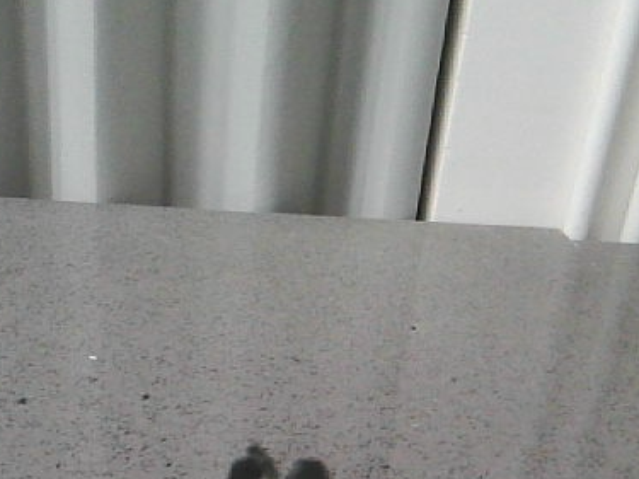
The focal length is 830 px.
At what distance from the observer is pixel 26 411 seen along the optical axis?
0.398 metres

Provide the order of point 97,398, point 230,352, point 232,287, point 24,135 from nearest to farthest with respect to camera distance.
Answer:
1. point 97,398
2. point 230,352
3. point 232,287
4. point 24,135

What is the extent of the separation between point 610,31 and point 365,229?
0.785 ft

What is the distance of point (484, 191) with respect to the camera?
2.328 feet

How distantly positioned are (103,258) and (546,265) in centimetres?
33.2

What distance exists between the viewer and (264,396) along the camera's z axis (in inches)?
17.00

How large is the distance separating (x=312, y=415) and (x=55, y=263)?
0.775 feet

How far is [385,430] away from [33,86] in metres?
0.428

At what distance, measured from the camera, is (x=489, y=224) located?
2.366 ft

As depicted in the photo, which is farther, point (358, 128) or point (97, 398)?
point (358, 128)

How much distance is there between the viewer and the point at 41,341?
0.461 m

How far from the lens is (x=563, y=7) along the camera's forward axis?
2.162 ft

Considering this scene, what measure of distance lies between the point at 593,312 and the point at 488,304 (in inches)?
2.82

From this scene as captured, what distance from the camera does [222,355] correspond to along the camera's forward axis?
46.7 cm

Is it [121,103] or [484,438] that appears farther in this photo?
[121,103]

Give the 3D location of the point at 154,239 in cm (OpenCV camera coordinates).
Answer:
(-12.4, 0.0, 62.0)

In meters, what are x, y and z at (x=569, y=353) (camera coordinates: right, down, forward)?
(0.152, 0.070, 0.512)

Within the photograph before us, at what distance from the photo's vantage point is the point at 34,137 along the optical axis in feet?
2.259

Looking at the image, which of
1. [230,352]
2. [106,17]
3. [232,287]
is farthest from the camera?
[106,17]

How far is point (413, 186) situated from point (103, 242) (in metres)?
0.266

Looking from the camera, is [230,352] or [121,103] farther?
[121,103]

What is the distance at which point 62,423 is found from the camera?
0.392m

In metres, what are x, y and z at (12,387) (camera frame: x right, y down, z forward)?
(-0.156, 0.075, 0.416)
